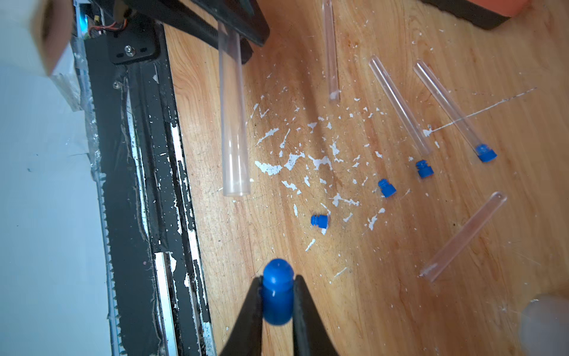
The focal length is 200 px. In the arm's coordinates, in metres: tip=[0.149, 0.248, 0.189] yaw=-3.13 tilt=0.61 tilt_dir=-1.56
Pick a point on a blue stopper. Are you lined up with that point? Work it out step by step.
Blue stopper: pixel (277, 293)
Spot straight below the gripper: (279, 287)
Gap right in the picture: about -0.001 m
Gap up in the picture: about 0.003 m
Picture right, in the arm's axes = (cos(yaw), sin(yaw)) = (cos(-3.13), sin(-3.13)) = (-1.000, -0.012)
Picture up, in the arm's axes = (-sin(yaw), cos(yaw)) = (0.012, -1.000)
Move = gap right * picture right + gap up * picture up = -0.001 * (-1.000, -0.012) + 0.003 * (0.012, -1.000) = (0.001, -0.003) m
Target = tip + move = (0.149, 0.248) + (0.001, -0.003) = (0.150, 0.245) m
Length of the move = sqrt(0.001^2 + (-0.003)^2) = 0.003 m
Lined up (within 0.02 m)? 0.003 < 0.02, so yes
